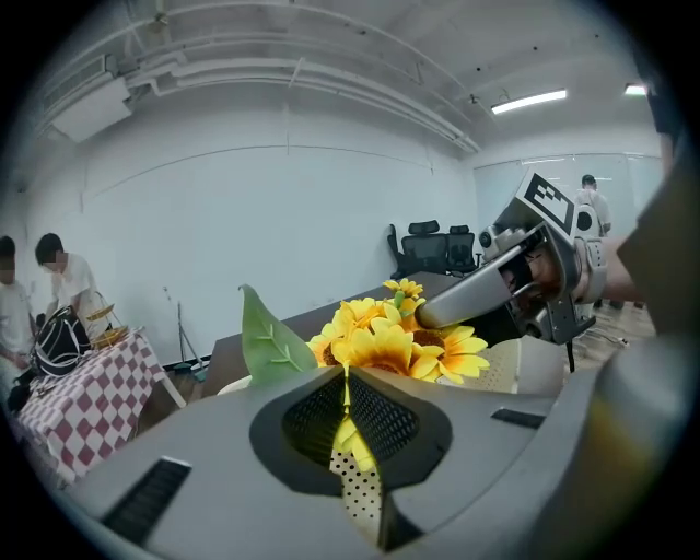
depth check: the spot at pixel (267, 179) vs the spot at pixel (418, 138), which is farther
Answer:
spot at pixel (418, 138)
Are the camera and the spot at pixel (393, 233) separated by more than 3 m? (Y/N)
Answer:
N
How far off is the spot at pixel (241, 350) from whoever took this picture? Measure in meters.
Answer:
0.45
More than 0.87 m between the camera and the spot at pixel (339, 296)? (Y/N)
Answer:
Y
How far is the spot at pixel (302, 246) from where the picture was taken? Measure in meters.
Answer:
1.66
